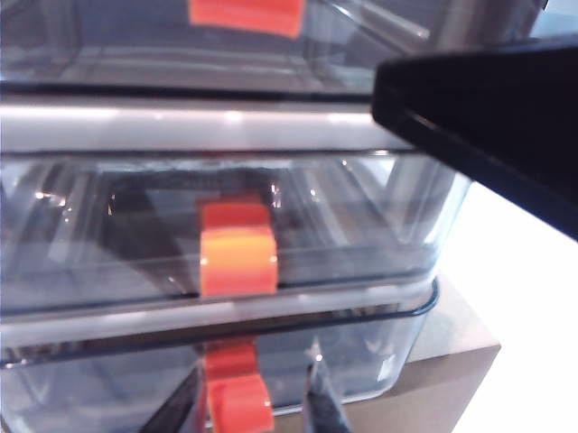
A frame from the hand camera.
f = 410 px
- What is the depth value of the spot at (x=421, y=109)? Tell me briefly.
- 7.0 centimetres, roughly.
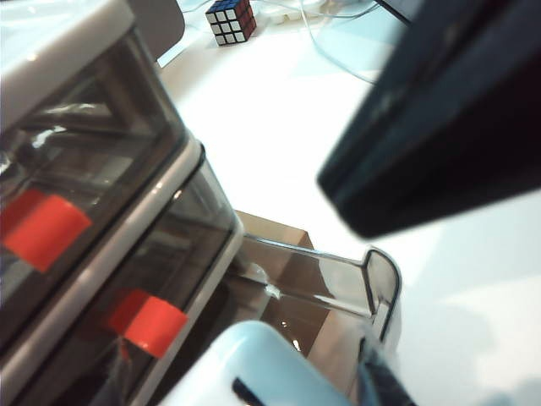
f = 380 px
- What is the depth value of the spot at (x=423, y=328)? Tell me briefly.
- 26.3 centimetres, roughly.
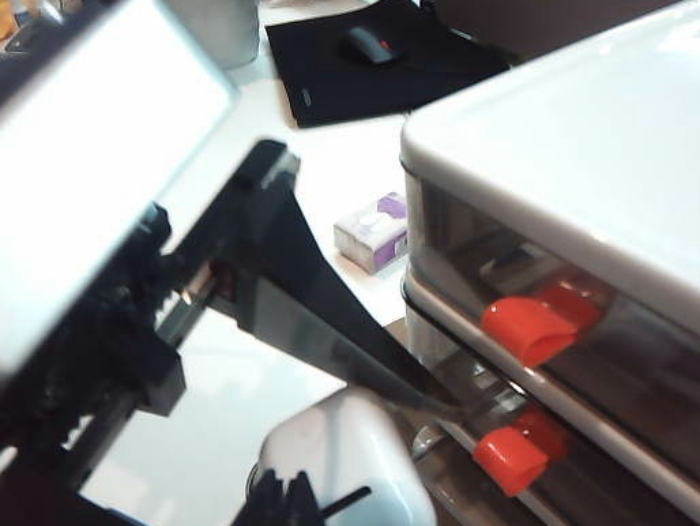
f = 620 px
- What is the depth value of the smooth white pill-shaped earphone case at (x=352, y=483)? Tell me briefly.
- 15.7 centimetres, roughly.
